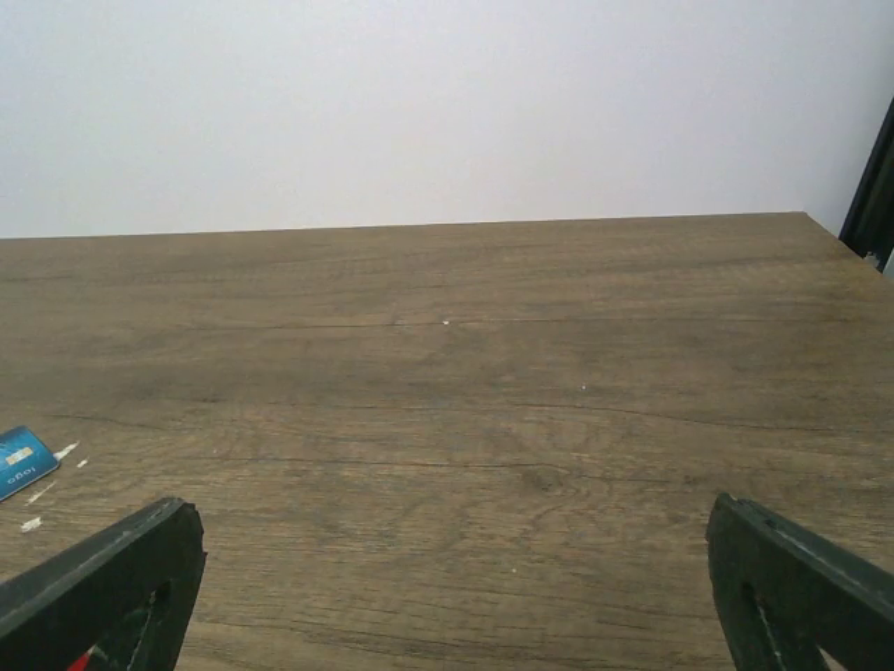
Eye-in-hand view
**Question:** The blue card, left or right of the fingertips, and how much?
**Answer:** Left 217 mm

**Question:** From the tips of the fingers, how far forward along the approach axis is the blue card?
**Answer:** Roughly 148 mm

